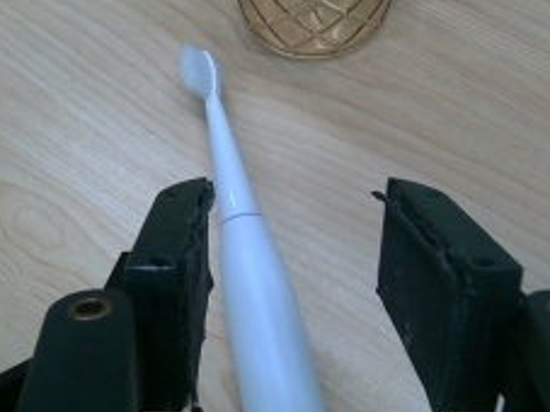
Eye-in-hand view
In this image, the depth of the point at (1, 255) is roughly 20.1 cm.
Looking through the camera, the point at (197, 173) is about 21.3 cm away.
The direct distance between the point at (54, 178) and the point at (323, 250) works out to 11.4 cm.
The picture puts the point at (323, 250) at a depth of 19.8 cm.
The camera sees the point at (18, 216) at a depth of 20.8 cm.
The point at (267, 122) lies at roughly 22.2 cm from the camera.
